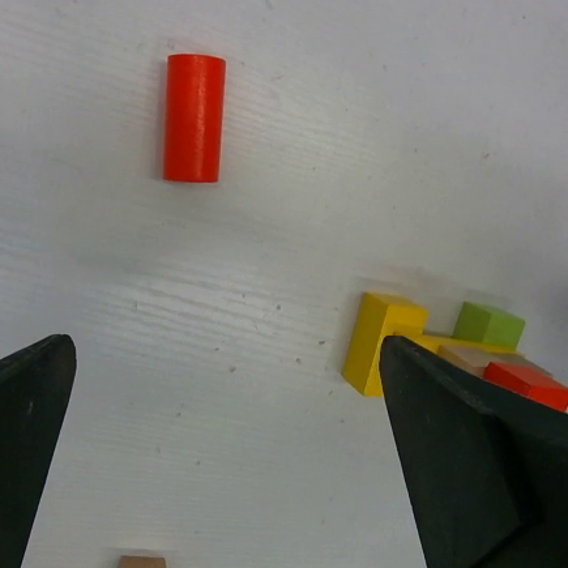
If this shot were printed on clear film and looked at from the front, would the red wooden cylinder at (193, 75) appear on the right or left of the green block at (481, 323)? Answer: Left.
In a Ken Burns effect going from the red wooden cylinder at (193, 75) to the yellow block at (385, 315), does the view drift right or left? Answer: Right.
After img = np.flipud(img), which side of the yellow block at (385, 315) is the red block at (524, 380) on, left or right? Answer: Right.
